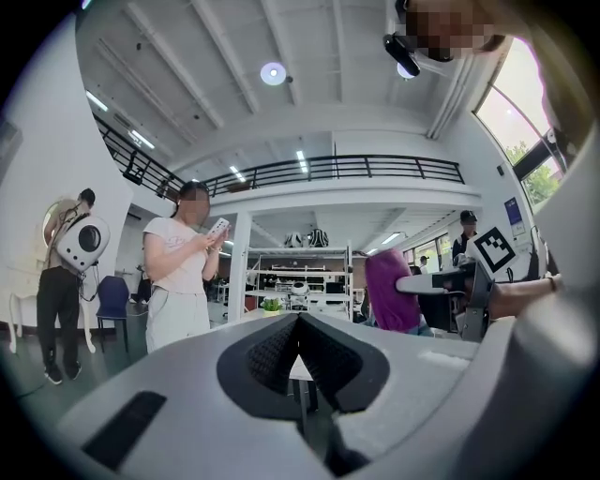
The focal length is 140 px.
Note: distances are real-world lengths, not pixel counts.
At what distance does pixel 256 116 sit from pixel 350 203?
467.5 centimetres

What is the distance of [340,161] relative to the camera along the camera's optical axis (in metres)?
2.885

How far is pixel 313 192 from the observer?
2.552 meters

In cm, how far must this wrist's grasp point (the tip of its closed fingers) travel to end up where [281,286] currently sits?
746.5

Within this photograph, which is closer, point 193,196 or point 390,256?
point 390,256

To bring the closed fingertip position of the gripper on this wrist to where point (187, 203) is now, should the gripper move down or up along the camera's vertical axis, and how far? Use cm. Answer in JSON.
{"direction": "up", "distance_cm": 27.3}

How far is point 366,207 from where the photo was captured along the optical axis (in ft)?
7.980

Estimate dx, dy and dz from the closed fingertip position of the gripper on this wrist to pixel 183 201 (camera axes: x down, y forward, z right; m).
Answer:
(-0.293, 0.573, -0.680)

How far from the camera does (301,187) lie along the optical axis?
254.9 centimetres

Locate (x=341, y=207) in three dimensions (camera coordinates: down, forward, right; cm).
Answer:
(-63.0, 251.3, 81.4)

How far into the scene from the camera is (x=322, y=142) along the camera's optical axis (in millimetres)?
4850

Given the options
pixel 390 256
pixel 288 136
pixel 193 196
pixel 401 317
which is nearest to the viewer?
pixel 401 317

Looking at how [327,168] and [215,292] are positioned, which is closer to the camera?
[327,168]

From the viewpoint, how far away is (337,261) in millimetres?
6925

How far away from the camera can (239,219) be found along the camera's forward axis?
2816mm

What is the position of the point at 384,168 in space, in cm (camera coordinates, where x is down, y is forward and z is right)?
(-157.2, 254.7, 186.1)

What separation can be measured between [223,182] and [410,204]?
4504 millimetres

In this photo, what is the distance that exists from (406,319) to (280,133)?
4.724m

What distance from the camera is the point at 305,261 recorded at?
7.316 m

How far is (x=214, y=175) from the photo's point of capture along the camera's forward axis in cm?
645.6

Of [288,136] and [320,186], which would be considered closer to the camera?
[320,186]

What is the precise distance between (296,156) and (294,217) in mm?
3568

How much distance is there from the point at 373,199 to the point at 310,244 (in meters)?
1.380

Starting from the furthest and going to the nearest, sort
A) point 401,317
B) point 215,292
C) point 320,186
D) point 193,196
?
1. point 215,292
2. point 320,186
3. point 193,196
4. point 401,317

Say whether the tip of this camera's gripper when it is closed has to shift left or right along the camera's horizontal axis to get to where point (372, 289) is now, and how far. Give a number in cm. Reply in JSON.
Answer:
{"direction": "right", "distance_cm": 12.2}

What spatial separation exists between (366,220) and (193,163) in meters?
6.397

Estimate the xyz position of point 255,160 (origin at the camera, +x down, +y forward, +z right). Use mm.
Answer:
(-3696, 5800, -1923)
